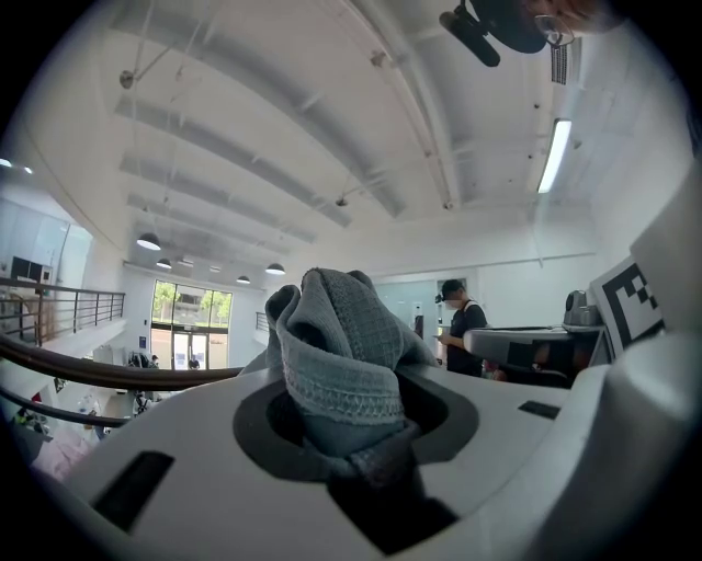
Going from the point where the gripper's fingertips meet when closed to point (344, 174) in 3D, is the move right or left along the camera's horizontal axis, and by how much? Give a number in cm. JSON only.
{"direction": "left", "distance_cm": 15.7}

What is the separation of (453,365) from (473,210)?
3120mm

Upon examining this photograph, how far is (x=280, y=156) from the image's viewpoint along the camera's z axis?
235.2 cm

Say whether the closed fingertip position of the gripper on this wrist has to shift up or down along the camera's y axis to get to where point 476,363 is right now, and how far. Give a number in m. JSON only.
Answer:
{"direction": "down", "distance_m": 0.618}

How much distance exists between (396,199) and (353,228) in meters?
1.519

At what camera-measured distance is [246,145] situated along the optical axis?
2.021 metres

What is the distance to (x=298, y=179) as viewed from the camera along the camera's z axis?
9.669 feet

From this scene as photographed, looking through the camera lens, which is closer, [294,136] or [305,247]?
[294,136]

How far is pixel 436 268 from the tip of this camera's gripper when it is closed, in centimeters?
340.8

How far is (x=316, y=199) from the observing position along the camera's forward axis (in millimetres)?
3582

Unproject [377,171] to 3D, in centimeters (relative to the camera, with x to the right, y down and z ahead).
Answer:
(43.3, -185.3, 257.7)

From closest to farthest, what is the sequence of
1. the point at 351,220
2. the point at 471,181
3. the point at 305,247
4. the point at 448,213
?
the point at 471,181
the point at 448,213
the point at 351,220
the point at 305,247

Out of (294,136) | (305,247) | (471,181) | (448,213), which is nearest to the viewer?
(294,136)

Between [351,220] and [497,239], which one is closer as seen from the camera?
[497,239]

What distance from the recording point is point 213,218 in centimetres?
354.2

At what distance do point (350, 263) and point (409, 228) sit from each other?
1.724 m

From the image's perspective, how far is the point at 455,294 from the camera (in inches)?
51.32

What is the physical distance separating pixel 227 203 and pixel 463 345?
4.911 metres

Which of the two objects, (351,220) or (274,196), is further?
(351,220)

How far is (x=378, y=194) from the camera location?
10.027ft

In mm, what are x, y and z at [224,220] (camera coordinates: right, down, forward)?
(-3497, -1554, 3716)

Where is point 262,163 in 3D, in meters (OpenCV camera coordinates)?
(-1.668, -2.114, 2.486)

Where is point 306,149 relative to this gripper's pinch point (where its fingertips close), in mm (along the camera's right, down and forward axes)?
(-761, -2142, 2135)

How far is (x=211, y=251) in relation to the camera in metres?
4.603

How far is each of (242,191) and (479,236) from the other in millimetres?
5020

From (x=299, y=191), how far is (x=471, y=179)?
10.965 feet

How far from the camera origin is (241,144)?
1985mm
